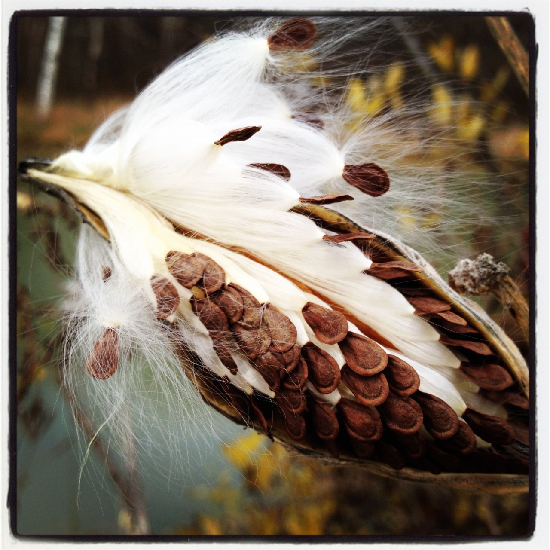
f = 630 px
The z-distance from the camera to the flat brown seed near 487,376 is 91mm.
